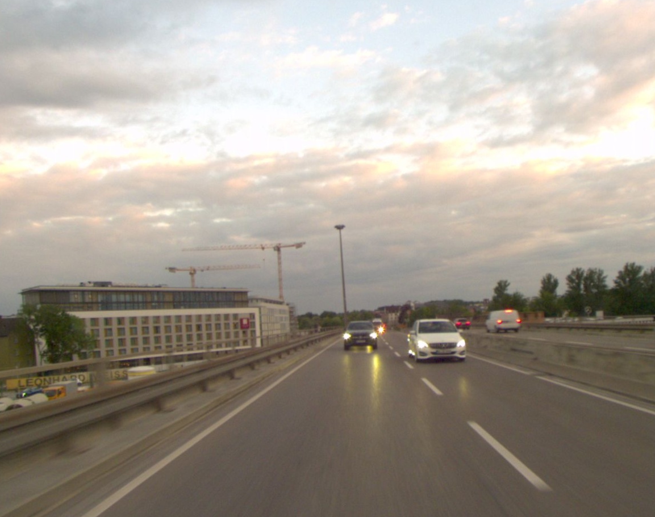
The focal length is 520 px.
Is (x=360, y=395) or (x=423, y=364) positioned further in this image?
(x=423, y=364)

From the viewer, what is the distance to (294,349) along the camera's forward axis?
24.7 metres

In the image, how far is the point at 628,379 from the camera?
1018cm

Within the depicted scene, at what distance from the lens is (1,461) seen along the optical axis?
177 inches

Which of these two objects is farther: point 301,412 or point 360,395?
point 360,395

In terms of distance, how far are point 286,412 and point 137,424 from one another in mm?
2816

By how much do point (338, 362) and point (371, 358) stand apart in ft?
5.50

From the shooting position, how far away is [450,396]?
10297 mm

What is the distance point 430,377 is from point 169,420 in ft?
26.0

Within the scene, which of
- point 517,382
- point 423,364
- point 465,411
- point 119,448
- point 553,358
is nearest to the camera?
point 119,448

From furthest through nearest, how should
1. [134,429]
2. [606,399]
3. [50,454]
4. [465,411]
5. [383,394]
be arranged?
[383,394]
[606,399]
[465,411]
[134,429]
[50,454]

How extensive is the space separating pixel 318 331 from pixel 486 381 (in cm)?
2700

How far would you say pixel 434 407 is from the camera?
9.28 meters

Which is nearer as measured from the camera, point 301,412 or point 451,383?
point 301,412

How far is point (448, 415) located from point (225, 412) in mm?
4234

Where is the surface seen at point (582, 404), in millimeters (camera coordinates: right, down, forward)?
(4636, 2643, 8866)

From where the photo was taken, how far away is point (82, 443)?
245 inches

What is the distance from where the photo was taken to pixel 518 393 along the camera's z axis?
10.3 metres

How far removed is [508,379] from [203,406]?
25.2 feet

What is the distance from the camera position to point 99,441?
651cm

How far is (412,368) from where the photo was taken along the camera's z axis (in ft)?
53.9

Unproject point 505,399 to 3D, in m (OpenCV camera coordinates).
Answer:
(3.52, 2.79, 9.74)

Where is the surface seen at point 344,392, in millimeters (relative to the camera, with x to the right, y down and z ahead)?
(409, 3156, 11777)
